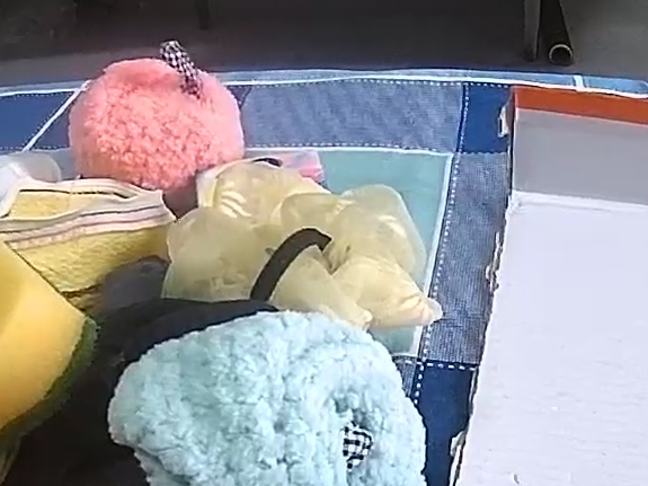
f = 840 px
the pink plush at (150,126) measured width ... 70 mm
camera-to-fluffy light-blue plush at (275,432) distance ... 172 mm
distance the fluffy light-blue plush at (275,432) to the pink plush at (150,126) ... 186 mm
